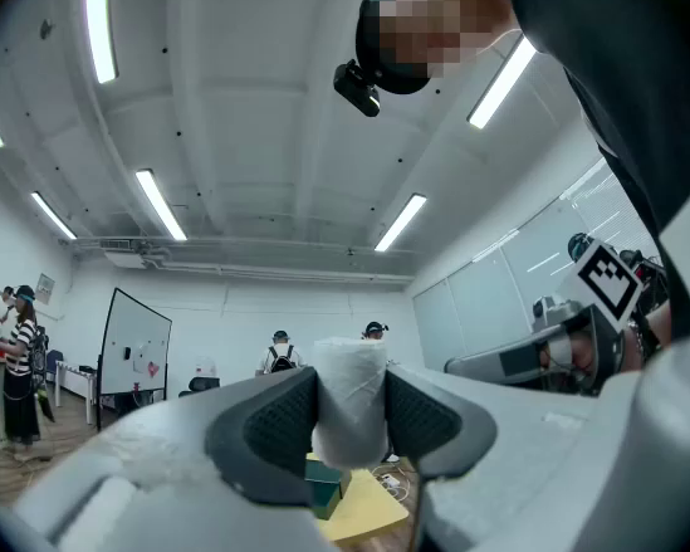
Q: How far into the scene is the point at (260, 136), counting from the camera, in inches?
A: ~74.9 in.
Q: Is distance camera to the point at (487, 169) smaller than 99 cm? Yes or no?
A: No.
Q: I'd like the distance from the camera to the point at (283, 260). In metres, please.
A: ~3.596 m.
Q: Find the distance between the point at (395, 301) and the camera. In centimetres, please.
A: ~400.5 cm.
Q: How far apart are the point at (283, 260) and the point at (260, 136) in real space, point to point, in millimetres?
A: ~2219 mm.
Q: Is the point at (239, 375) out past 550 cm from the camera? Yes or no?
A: No.
